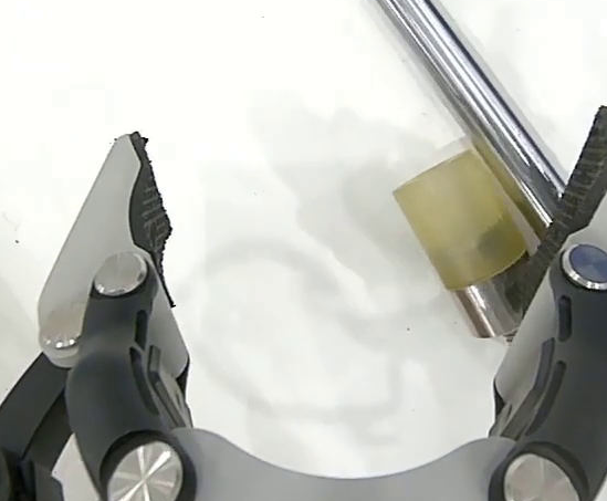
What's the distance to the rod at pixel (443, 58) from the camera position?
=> Around 0.129 m.
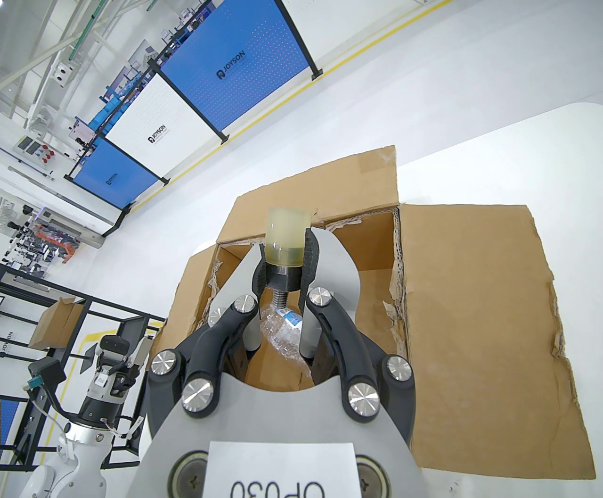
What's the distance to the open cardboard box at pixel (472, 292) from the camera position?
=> Around 0.184 m.
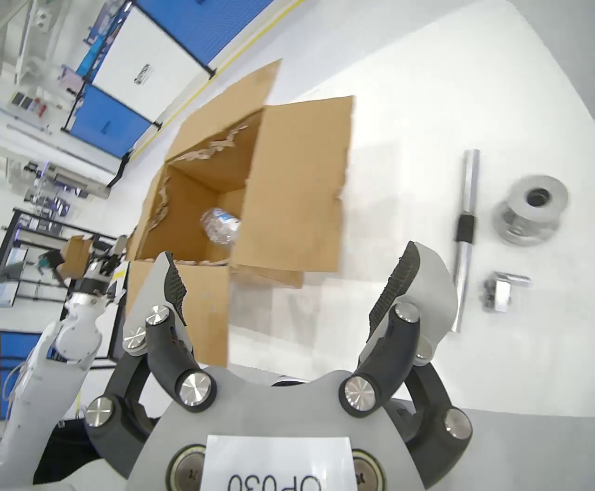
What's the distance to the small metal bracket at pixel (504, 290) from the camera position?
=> Around 0.219 m.
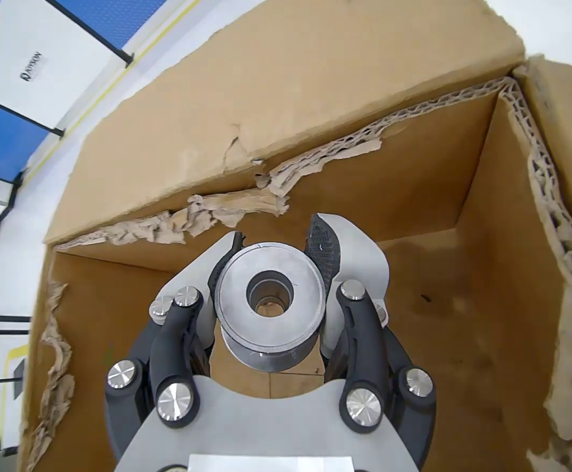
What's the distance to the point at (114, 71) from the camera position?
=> Around 2.491 m.
